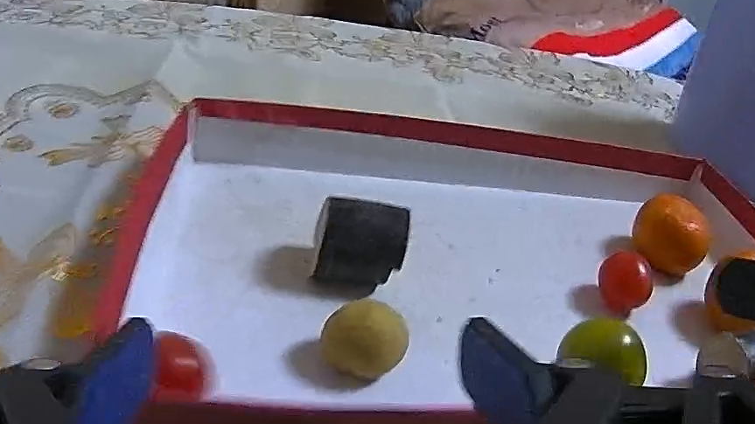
Is the yellow ball located at 366,334's width bigger than 5.9 centimetres? No
Estimate depth: the red tomato located at 623,279. Tell me briefly. Roughly 26.2 centimetres from the viewpoint.
Could you tell me how far apart the green fruit located at 604,342 and the red tomato located at 623,279 really are? Tell me briefly. Around 7.0 centimetres, point to point.
Range to the yellow ball located at 366,334? Answer in a sentence. The yellow ball located at 366,334 sits about 21.1 centimetres away.
